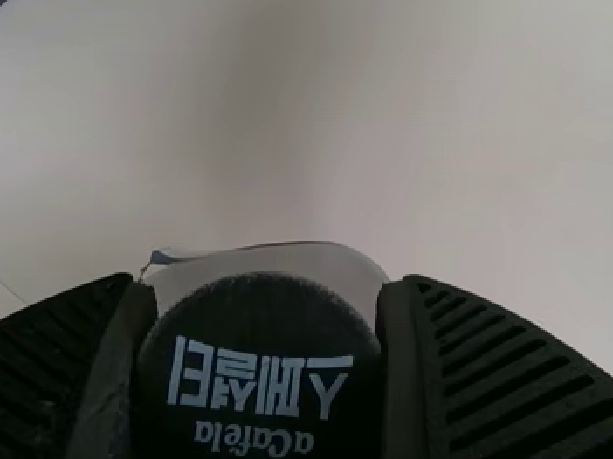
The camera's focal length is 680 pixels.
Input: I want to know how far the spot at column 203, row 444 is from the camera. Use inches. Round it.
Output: Approx. 4 in
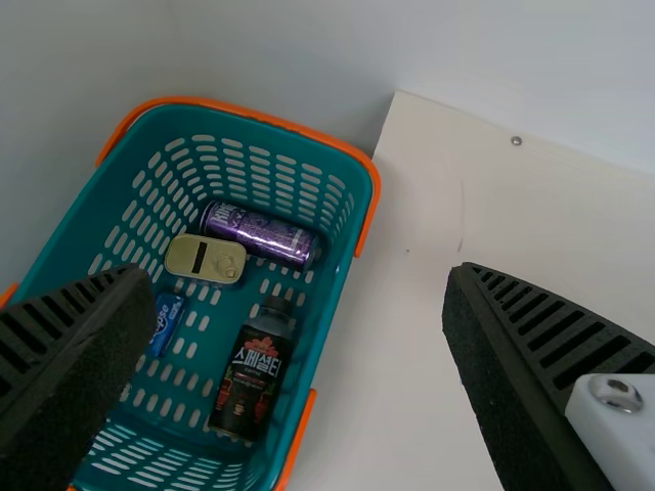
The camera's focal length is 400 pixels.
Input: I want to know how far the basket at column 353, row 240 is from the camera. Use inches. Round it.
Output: Approx. 15 in
